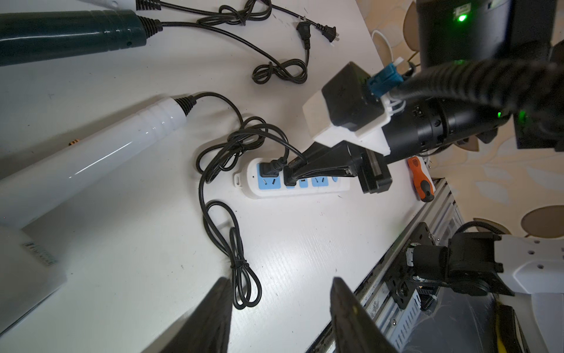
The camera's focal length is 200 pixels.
Q: If your eyes travel up the frame, which of the black plug seen at (302, 27) or the power strip seen at (257, 186) is the final one they meet?
A: the power strip
B: the black plug
A: B
Q: Someone who gets it wrong says the black plug seen at (302, 27) is on which side of the gripper in the camera view, right or left?
A: right
B: left
A: B
